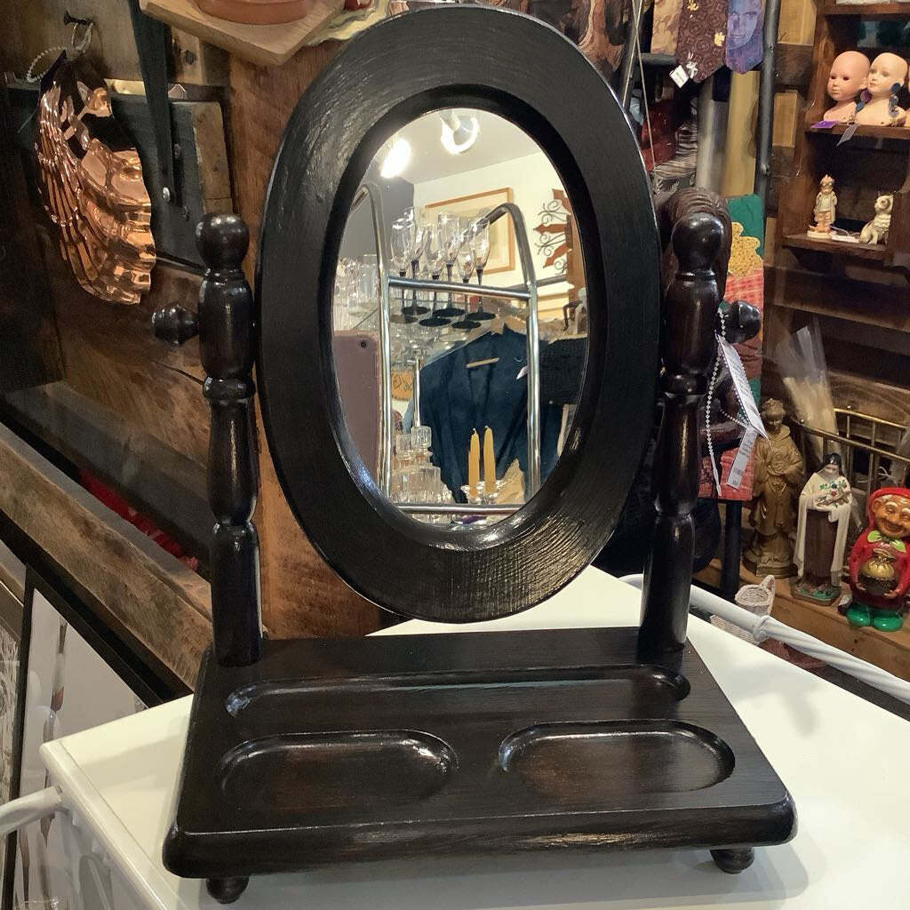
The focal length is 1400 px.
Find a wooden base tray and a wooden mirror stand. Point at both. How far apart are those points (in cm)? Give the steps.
Wooden base tray: at (464, 752), depth ≈ 73.2 cm
Wooden mirror stand: at (458, 693), depth ≈ 77.8 cm
Difference in the image plane ≈ 2.3 cm
Depth difference = 77.8 - 73.2 = 4.6 cm
Distance = √(difference in the image plane² + depth difference²) = √(2.3² + 4.6²) = 5.1 cm
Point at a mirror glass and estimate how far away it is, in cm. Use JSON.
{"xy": [459, 316], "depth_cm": 82.4}
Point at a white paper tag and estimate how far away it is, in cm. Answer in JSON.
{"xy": [741, 384], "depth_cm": 79.9}
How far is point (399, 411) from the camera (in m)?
0.82
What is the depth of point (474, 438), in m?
0.82
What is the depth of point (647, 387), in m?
0.77
